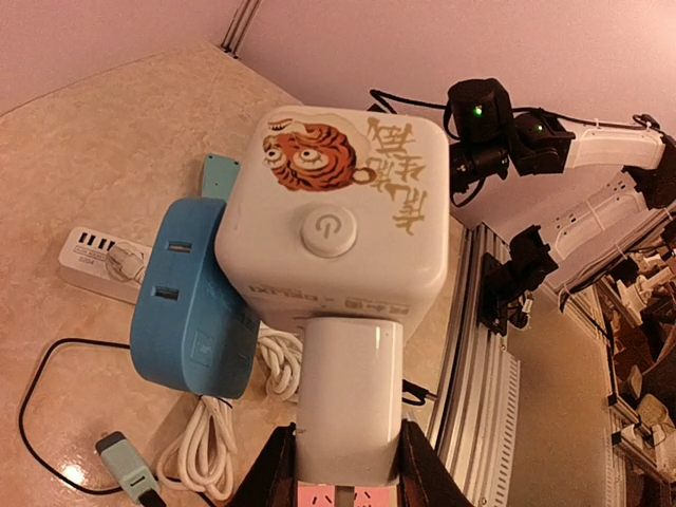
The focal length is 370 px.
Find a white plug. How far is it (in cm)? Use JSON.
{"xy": [351, 387], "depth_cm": 8.5}
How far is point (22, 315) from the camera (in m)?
0.254
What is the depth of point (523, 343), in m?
0.636
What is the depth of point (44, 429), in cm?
21.6
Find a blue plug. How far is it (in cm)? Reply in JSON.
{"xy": [195, 301], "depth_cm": 8.5}
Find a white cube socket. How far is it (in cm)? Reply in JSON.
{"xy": [338, 211], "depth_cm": 8.4}
